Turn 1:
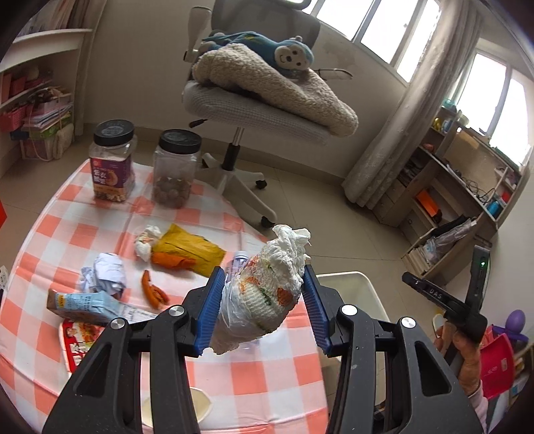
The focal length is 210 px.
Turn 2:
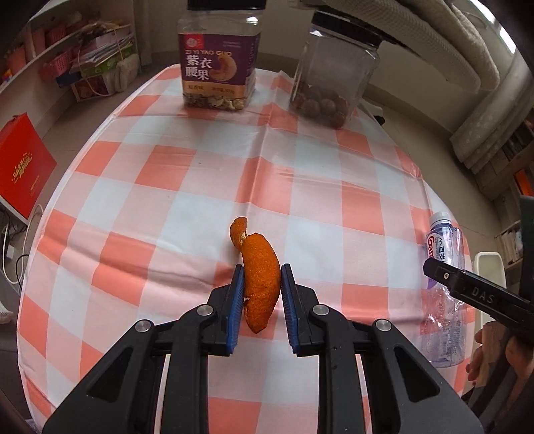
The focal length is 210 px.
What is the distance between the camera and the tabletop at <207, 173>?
19.7cm.
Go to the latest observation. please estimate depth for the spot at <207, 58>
17.6cm.
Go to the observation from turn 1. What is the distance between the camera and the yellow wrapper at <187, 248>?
36.0cm.
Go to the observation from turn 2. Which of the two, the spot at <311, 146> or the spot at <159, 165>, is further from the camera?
The spot at <311, 146>.
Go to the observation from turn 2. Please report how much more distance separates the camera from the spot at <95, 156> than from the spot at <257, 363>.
6.2cm.
